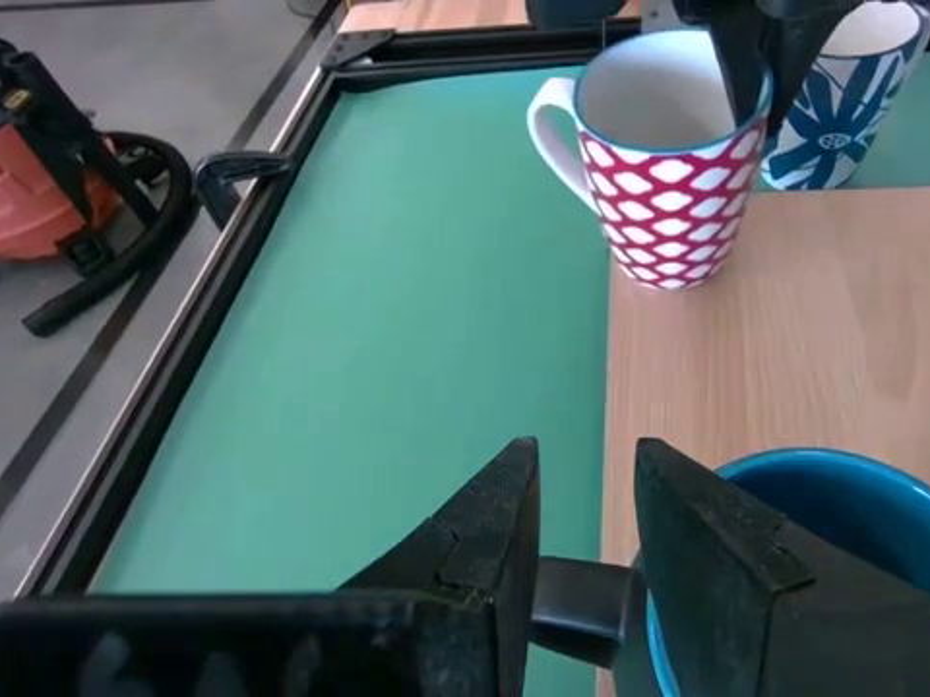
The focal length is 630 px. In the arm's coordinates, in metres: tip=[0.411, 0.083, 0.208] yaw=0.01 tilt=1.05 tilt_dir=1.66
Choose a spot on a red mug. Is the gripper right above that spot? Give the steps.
Red mug: pixel (681, 194)
Where the gripper would land: (607, 595)
Error right in the picture ≈ 0.044 m
Error up in the picture ≈ 0.171 m
Picture right, in the arm's axes = (cos(yaw), sin(yaw)) = (cos(0.01), sin(0.01)) = (1.000, 0.010)
Picture up, in the arm's axes = (-sin(yaw), cos(yaw)) = (-0.010, 1.000)
Move = error right · picture right + error up · picture up = 0.044 · (1.000, 0.010) + 0.171 · (-0.010, 1.000) = (0.042, 0.171) m
New position = tip + move = (0.411, 0.083) + (0.042, 0.171) = (0.453, 0.254) m
Distance to move = √(0.042² + 0.171²) = 0.176 m
Lined up (within 0.02 m)? 0.176 ≥ 0.02, so no
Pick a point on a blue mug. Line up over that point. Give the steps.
Blue mug: pixel (874, 543)
Where the gripper would land: (607, 595)
Error right in the picture ≈ 0.071 m
Error up in the picture ≈ 0.012 m
Picture right, in the arm's axes = (cos(yaw), sin(yaw)) = (cos(0.01), sin(0.01)) = (1.000, 0.010)
Picture up, in the arm's axes = (-sin(yaw), cos(yaw)) = (-0.010, 1.000)
Move = error right · picture right + error up · picture up = 0.071 · (1.000, 0.010) + 0.012 · (-0.010, 1.000) = (0.071, 0.013) m
New position = tip + move = (0.411, 0.083) + (0.071, 0.013) = (0.482, 0.096) m
Distance to move = √(0.071² + 0.013²) = 0.072 m
Lined up to begin with (within 0.02 m)? 0.072 ≥ 0.02, so no
